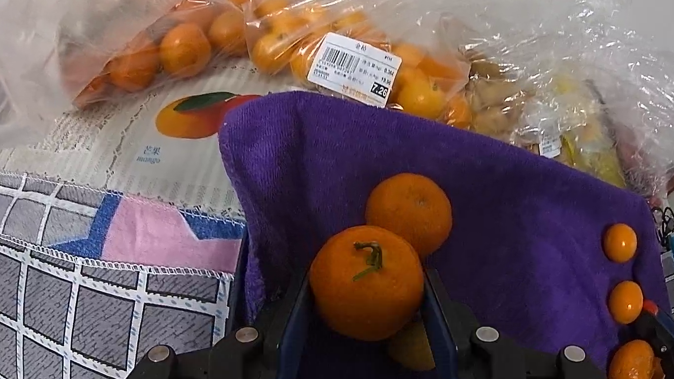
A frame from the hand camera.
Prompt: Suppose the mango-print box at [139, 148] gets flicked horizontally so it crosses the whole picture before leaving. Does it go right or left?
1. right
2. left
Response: 1.

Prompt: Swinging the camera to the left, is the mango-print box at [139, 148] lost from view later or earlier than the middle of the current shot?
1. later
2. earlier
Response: 1.

